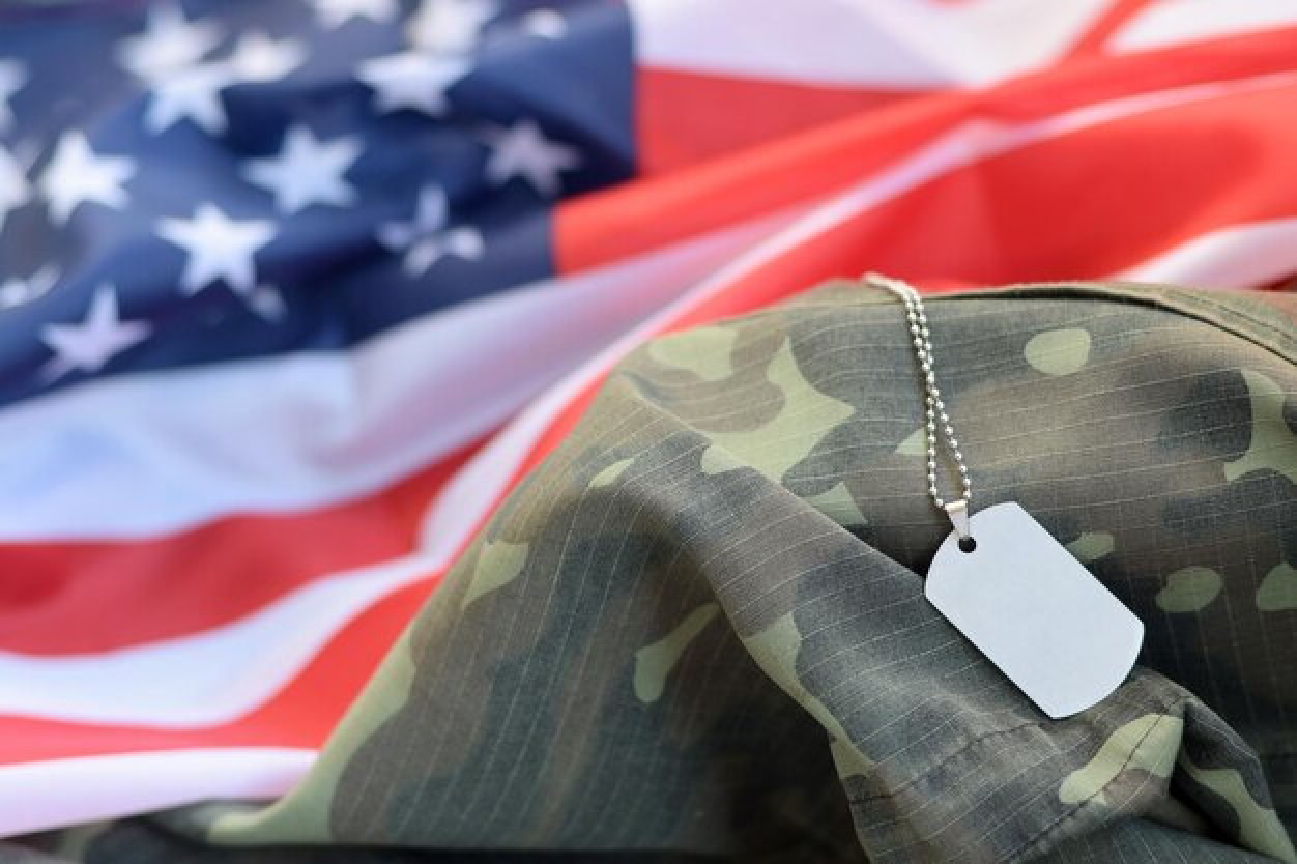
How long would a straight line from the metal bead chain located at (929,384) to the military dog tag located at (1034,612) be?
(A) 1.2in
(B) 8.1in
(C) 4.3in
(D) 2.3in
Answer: (D)
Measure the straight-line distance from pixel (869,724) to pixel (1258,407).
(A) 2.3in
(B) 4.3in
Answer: (B)
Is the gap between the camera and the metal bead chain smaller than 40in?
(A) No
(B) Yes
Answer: (B)
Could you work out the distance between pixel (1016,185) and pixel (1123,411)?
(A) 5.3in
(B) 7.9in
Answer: (A)
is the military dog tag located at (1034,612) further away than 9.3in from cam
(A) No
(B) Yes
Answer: (B)
